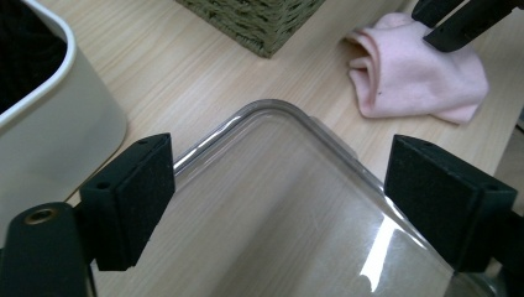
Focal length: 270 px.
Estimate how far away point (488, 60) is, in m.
0.222
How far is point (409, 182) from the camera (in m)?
0.089
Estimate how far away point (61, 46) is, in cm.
12.6
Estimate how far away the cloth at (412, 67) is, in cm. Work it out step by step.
Real size ≈ 9.6 cm
Endpoints: (348, 63), (485, 72)
Size in the image = sqrt((485 - 348)^2 + (72 - 63)^2) = 137 px
Distance from the camera = focal length * real size / size in the image = 270 * 9.6 / 137 = 18.9 cm
